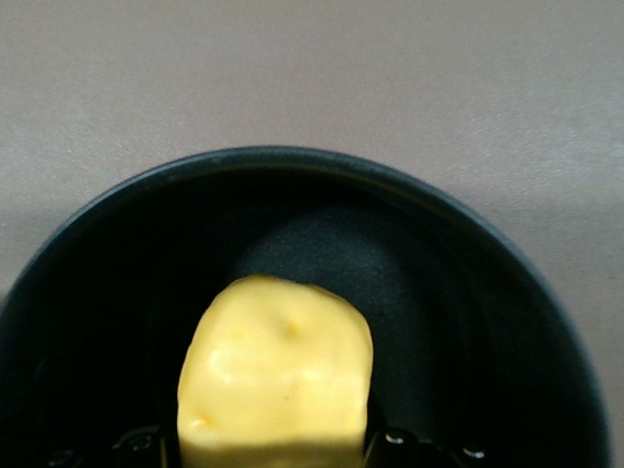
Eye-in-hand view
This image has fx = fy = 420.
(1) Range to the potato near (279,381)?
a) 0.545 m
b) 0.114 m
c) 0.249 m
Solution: b)
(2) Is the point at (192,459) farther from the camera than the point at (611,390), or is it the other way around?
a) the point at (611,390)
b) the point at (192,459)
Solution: a)
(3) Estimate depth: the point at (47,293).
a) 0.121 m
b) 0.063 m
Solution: a)
